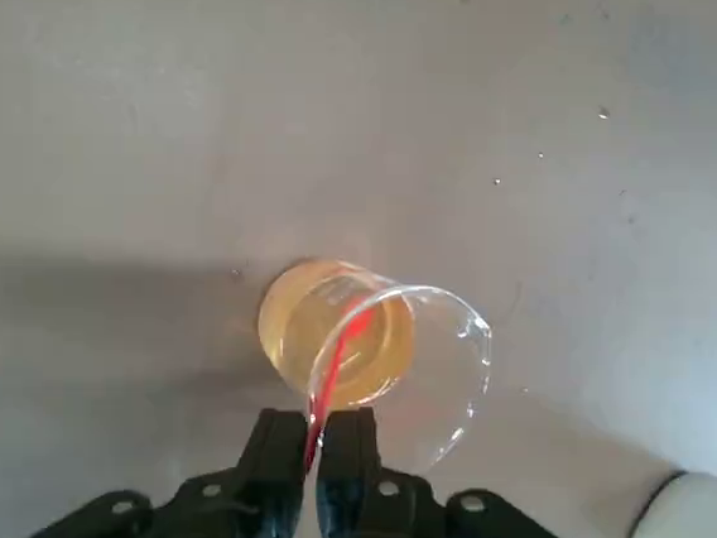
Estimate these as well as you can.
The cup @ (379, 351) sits 25.8 centimeters from the camera.
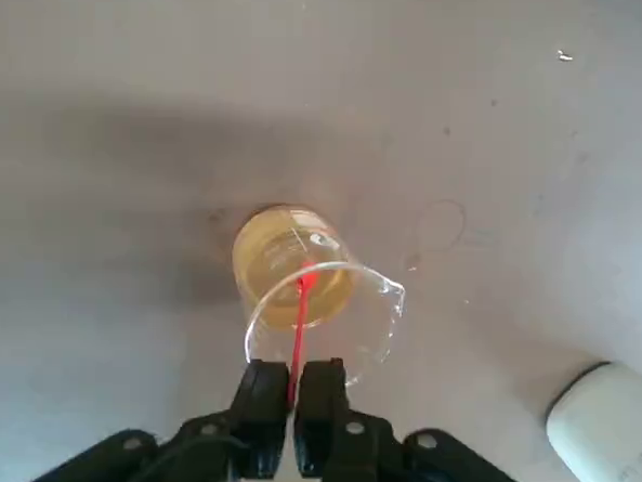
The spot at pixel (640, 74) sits 30.2 centimeters from the camera.
